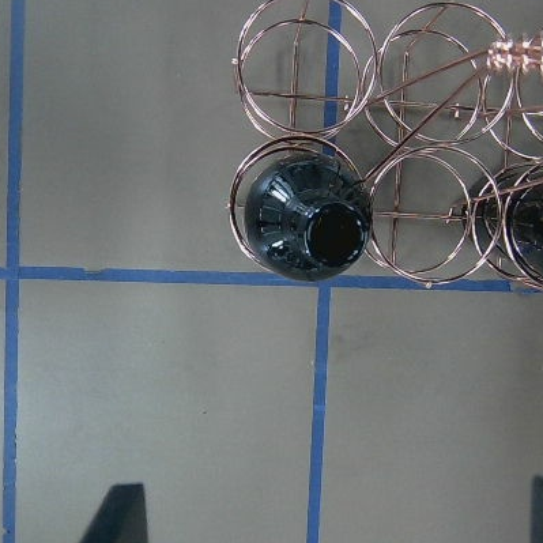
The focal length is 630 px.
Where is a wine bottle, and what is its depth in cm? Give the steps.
Pixel: (282, 227)
Endpoints: (307, 154), (307, 279)
Size in pixels = 279 - 154 = 125 px
Real size: about 6.8 cm
Depth = focal length * real size / size in pixels = 630 * 6.8 / 125 = 34.3 cm
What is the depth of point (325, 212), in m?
0.244
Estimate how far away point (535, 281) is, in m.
0.412
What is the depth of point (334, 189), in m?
0.326
